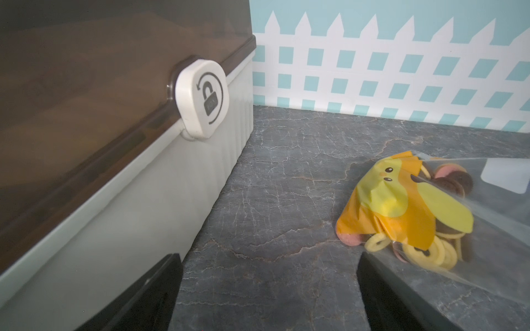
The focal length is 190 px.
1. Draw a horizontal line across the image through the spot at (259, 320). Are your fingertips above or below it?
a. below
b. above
b.
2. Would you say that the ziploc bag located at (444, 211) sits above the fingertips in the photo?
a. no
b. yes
b.
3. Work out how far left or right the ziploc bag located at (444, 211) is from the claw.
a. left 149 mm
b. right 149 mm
b.
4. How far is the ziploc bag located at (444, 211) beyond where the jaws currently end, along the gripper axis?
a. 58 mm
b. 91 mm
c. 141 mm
a.
